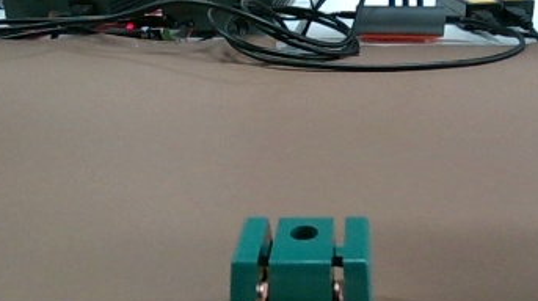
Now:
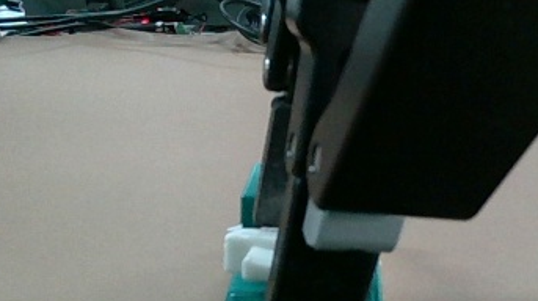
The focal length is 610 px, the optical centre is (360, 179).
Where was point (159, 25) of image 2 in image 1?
[144, 31]
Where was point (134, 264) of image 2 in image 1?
out of view
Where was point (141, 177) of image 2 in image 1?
[124, 209]
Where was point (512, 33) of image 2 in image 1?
moved
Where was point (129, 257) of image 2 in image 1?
out of view
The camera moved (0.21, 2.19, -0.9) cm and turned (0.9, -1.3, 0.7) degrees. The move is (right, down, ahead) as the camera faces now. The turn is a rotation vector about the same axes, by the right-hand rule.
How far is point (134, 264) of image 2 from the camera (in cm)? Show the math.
Same point in image 1: out of view, so can't triangulate
Depth: about 23.9 cm
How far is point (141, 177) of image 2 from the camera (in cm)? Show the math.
Same point in image 1: (124, 209)
Lens distortion: small
Corrected for the turn = (124, 209) rotated by (-0.9, 1.3, -0.7) degrees = (140, 221)
Parallax in y = 221 - 177 = 44 px
Pixels from centre = 221 - 179 = 42 px
Depth = (focal length * move down - pixels from centre * move ahead) / parallax = (610 * 2.19 - 42 * (-0.9)) / 44 = (1335.9 - (-37.8)) / 44 = 1373.7 / 44 = 31.2 cm
